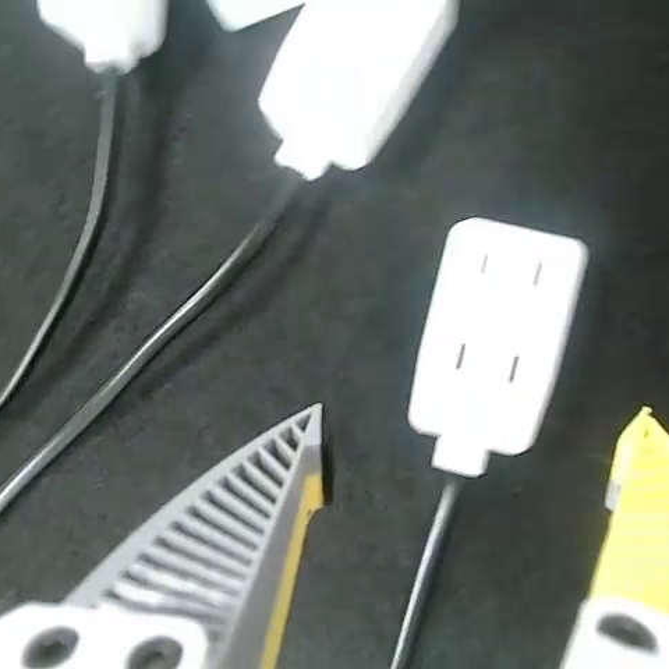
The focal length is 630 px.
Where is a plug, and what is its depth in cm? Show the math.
Location: (508, 285)
Edges: (460, 474), (522, 227)
Size in pixels = sqrt((522 - 460)^2 + (474 - 227)^2) = 255 px
Actual size: about 5.8 cm
Depth = focal length * actual size / size in pixels = 630 * 5.8 / 255 = 14.3 cm
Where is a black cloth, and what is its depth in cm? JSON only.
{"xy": [650, 131], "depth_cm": 16.0}
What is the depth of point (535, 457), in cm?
15.6
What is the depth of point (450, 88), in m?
0.168
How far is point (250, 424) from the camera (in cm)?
16.7
